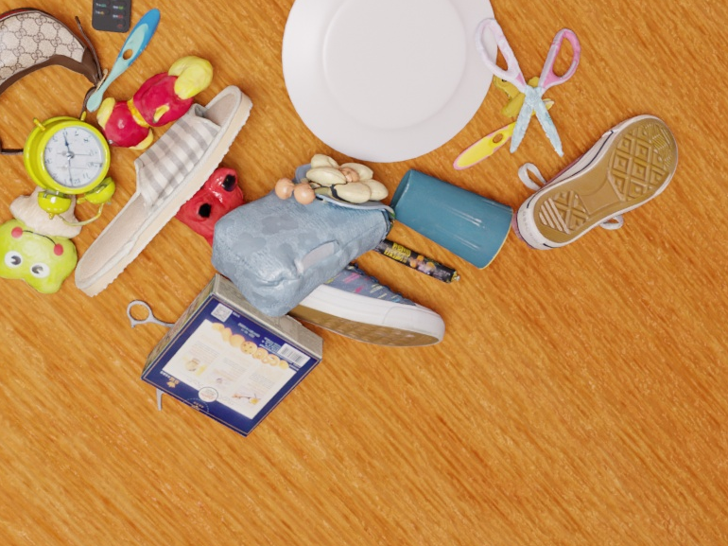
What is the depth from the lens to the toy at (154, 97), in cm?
90.1
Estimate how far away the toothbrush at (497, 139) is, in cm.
98.5
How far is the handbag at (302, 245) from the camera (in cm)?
88.9
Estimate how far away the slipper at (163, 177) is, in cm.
90.7
